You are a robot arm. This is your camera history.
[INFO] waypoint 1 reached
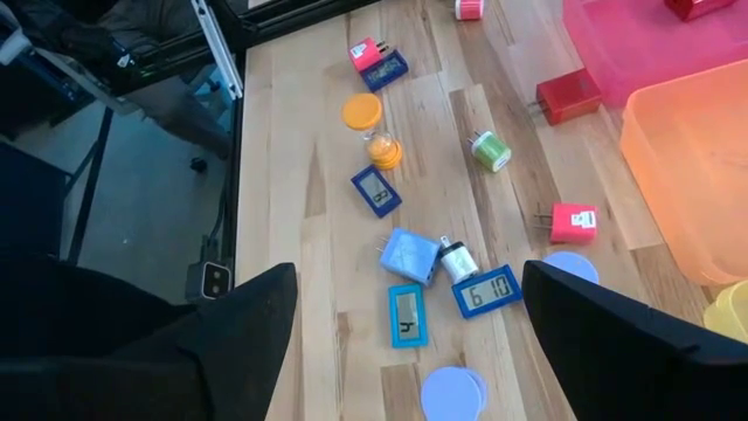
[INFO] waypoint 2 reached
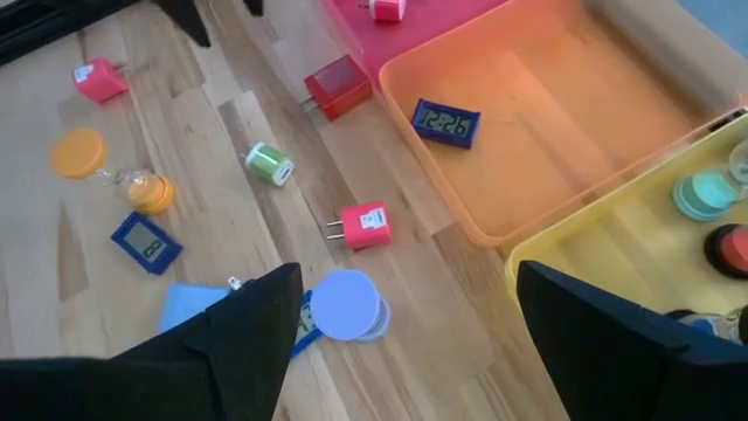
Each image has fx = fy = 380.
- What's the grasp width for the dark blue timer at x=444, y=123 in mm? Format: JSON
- {"answer_mm": 37}
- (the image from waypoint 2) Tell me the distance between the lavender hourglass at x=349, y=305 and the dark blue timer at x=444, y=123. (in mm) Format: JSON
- {"answer_mm": 213}
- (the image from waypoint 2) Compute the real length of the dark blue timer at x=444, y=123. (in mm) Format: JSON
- {"answer_mm": 64}
